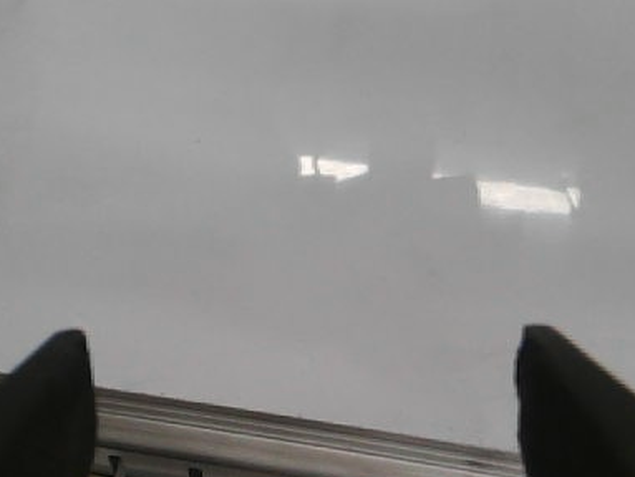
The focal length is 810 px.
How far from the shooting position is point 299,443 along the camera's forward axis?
0.288m

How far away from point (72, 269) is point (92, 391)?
19.0cm

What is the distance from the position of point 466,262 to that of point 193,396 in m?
0.107

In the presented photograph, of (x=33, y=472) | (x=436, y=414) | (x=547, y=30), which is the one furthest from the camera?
(x=436, y=414)

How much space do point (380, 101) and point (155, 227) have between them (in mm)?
90

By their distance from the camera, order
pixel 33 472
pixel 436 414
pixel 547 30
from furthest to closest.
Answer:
pixel 436 414
pixel 547 30
pixel 33 472

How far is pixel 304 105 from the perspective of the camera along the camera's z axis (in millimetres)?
273

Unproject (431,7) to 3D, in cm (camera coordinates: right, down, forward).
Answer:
(3.8, -7.7, 26.5)

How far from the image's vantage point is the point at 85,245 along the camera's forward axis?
0.289 metres

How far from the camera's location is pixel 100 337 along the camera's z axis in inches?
11.55

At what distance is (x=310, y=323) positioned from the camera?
284mm

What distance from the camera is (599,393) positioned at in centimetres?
9.7

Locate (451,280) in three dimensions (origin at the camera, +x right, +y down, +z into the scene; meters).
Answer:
(0.045, 0.014, 0.277)

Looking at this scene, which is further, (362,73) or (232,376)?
(232,376)

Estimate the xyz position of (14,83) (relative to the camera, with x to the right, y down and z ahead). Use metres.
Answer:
(-0.107, -0.055, 0.283)

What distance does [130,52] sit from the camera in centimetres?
27.7

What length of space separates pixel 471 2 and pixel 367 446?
0.154 metres

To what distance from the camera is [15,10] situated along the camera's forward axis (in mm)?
279

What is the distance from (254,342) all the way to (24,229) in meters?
0.091

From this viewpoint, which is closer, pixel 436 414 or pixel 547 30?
pixel 547 30

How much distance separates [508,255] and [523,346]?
0.164 m

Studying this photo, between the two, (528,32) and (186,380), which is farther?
(186,380)

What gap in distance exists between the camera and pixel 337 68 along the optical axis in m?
0.270
